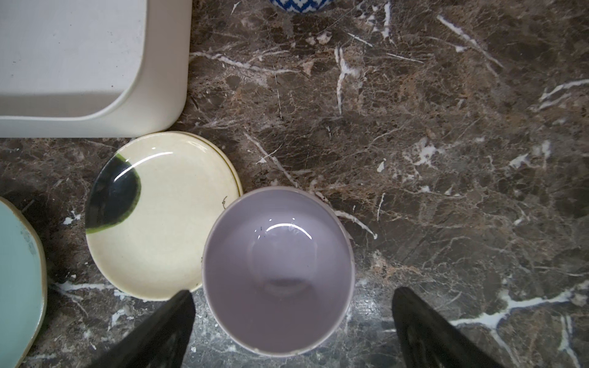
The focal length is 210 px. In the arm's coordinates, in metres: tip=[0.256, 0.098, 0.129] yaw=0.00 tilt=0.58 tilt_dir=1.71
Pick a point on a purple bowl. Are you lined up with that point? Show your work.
Purple bowl: at (279, 256)
Spot straight below the gripper: (302, 247)
Gap right in the image ≈ -0.024 m
Gap up in the image ≈ -0.008 m
Image right, in the arm's axes = (cos(yaw), sin(yaw)) = (cos(0.00), sin(0.00)) = (1.000, 0.000)
Image up, in the arm's axes = (-sin(yaw), cos(yaw)) = (0.000, 1.000)
Move = gap right × image right + gap up × image up = -0.024 × (1.000, 0.000) + (-0.008) × (0.000, 1.000) = (-0.024, -0.008) m
Target = tip + move = (0.256, 0.098) + (-0.024, -0.008) = (0.232, 0.090) m
Distance to move = √((-0.024)² + (-0.008)²) = 0.025 m
Lined up (within 0.02 m)? 0.025 ≥ 0.02, so no
